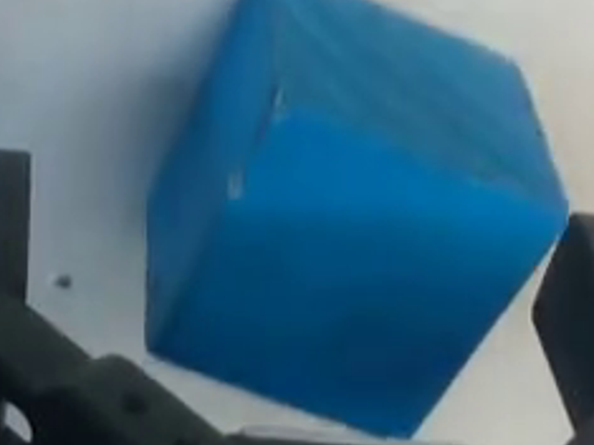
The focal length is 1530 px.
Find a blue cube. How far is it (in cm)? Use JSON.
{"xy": [355, 203], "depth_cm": 22.5}
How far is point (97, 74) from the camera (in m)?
0.271
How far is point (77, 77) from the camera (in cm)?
27.1
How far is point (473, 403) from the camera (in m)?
0.316
